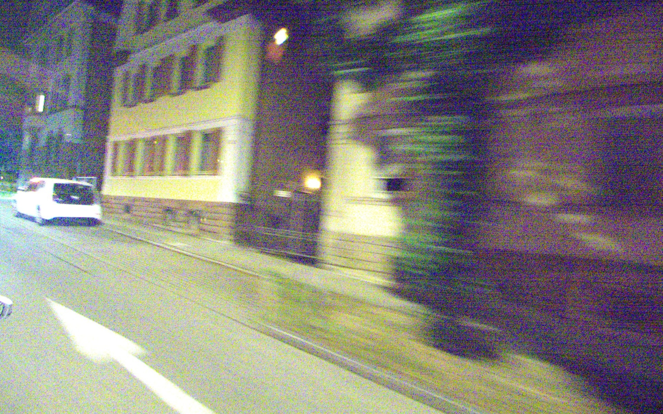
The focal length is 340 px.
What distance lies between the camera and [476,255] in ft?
12.4

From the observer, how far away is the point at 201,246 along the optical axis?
1014 centimetres

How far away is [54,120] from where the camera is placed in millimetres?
20806

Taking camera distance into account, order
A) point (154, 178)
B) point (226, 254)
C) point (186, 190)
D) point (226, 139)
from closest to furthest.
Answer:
point (226, 254)
point (226, 139)
point (186, 190)
point (154, 178)

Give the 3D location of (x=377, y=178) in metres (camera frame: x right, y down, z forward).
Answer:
(1.04, -0.84, 7.99)

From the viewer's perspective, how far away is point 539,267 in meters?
5.90

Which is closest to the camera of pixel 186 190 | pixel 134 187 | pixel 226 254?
pixel 226 254

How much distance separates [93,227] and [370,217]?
1008 centimetres

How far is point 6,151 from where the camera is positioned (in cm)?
6082

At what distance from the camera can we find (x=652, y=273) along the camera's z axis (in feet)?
16.6

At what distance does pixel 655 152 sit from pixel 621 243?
4.70 ft

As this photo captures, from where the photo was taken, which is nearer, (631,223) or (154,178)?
(631,223)

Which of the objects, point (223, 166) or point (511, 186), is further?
point (223, 166)

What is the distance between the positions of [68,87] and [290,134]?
16.0 metres

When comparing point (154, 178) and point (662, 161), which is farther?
point (154, 178)

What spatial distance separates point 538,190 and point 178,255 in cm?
820

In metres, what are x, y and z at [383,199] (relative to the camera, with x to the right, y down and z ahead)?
(1.16, -0.38, 7.90)

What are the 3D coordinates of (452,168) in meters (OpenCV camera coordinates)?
(1.27, -0.48, 3.62)

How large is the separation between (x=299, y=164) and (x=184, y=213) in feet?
15.0

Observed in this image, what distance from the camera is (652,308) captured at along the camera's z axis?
5177 mm

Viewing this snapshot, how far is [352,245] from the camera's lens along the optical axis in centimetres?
808

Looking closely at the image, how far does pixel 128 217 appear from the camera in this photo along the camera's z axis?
14.6 m

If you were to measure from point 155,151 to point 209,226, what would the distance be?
469 cm
